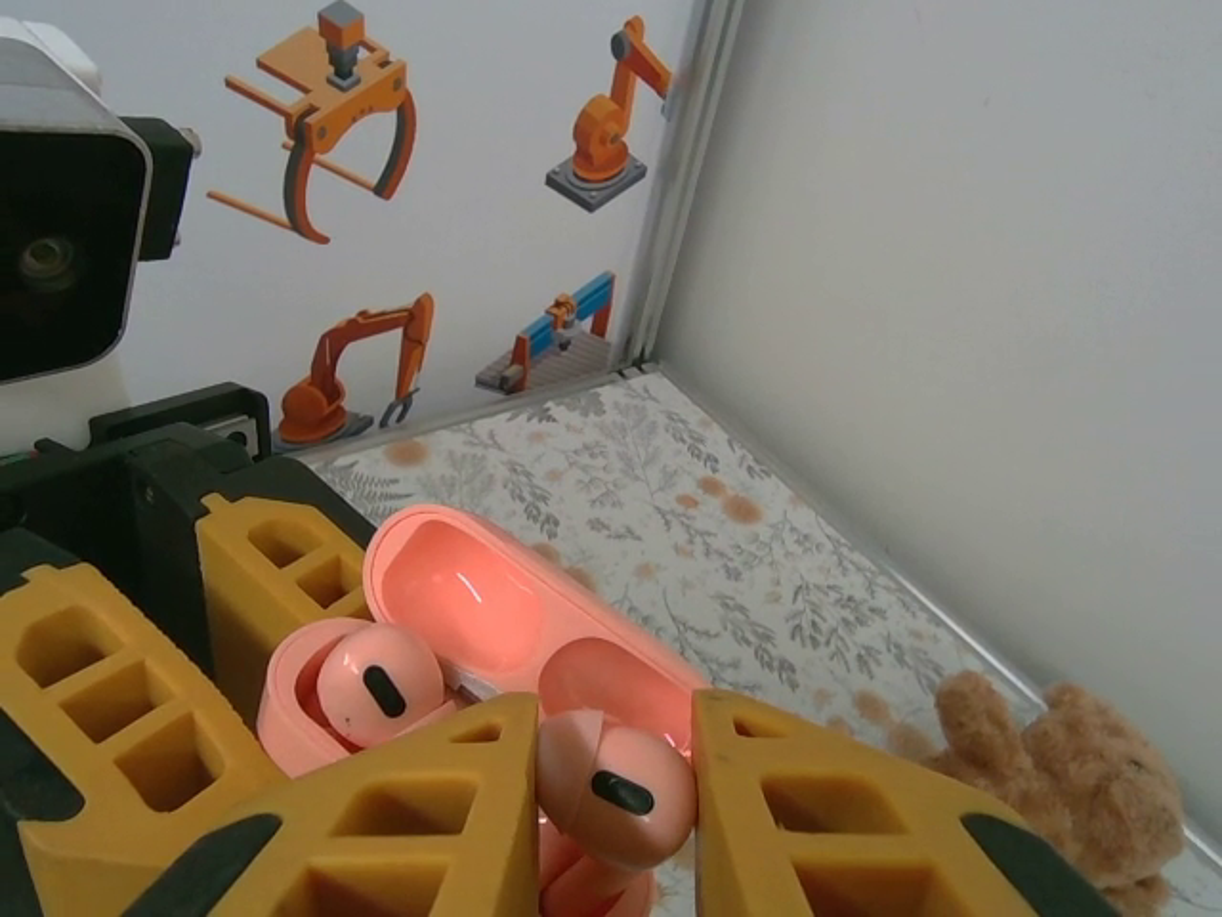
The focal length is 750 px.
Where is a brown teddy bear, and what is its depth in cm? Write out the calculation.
Pixel: (1096, 791)
Edge pixels: (946, 680), (1175, 853)
Size in the image = √((1175 − 946)² + (853 − 680)²) = 287 px
Actual size ≈ 17.0 cm
Depth = focal length × actual size / size in the image = 750 × 17.0 / 287 = 44.4 cm
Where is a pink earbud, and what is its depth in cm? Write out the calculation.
Pixel: (379, 679)
Edge pixels: (326, 716), (429, 647)
Size in the image = √((429 − 326)² + (716 − 647)²) = 124 px
Actual size ≈ 1.5 cm
Depth = focal length × actual size / size in the image = 750 × 1.5 / 124 = 9.1 cm
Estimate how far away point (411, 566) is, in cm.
11.1
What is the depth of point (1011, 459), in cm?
64.4
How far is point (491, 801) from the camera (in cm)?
6.6
